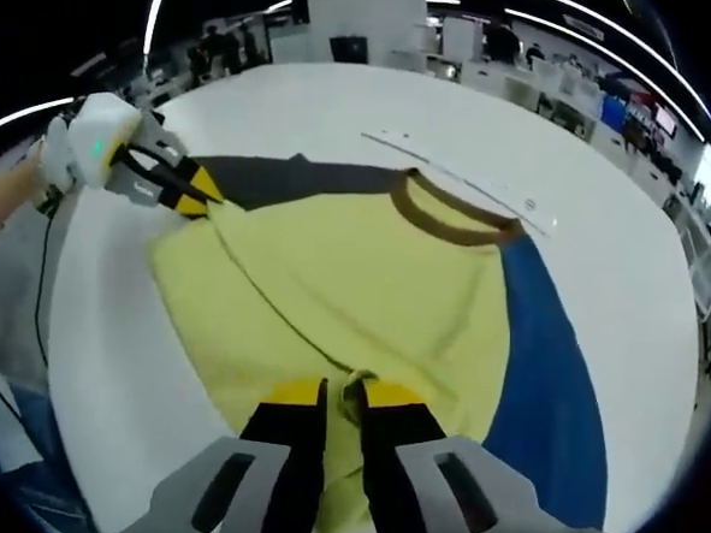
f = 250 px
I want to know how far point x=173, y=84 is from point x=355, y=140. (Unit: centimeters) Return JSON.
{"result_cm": 536.5}
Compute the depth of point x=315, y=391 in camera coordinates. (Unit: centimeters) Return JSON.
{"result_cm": 9.5}
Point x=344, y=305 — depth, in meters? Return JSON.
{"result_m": 0.171}
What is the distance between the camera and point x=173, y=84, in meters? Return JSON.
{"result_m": 2.937}
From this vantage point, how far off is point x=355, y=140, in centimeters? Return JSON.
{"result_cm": 33.5}
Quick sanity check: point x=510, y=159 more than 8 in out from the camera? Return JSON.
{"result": true}
